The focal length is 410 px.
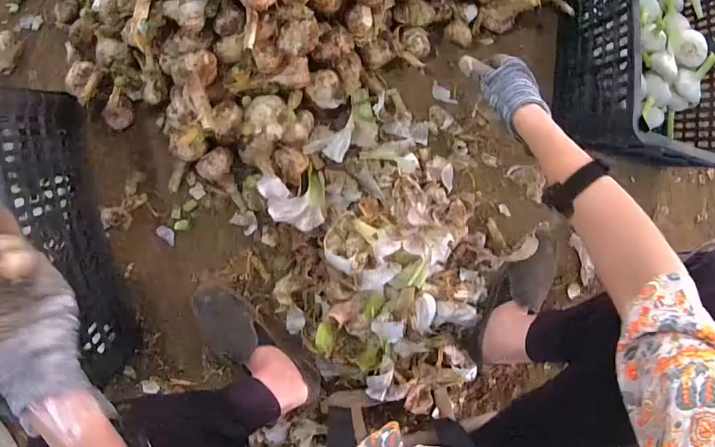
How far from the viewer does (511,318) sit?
59.6 centimetres

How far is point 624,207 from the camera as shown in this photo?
0.302 m

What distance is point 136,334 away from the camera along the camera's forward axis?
61.9 centimetres

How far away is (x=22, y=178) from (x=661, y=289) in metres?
0.691

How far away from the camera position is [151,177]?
22.98 inches

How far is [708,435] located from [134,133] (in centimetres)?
75.0

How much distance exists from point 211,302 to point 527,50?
640 millimetres

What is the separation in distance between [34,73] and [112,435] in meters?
0.660

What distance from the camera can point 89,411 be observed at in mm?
192

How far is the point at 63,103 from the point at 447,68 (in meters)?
0.612

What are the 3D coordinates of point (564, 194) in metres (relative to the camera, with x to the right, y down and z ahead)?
(0.200, -0.026, 0.361)

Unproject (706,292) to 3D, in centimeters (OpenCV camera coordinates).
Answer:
(35.1, 8.0, 30.2)

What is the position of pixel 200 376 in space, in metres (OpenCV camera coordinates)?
(-0.269, 0.264, 0.631)

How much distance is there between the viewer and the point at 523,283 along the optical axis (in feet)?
2.014

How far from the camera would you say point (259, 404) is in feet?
2.064

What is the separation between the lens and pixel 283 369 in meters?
0.565

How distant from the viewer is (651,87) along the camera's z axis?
0.529 metres
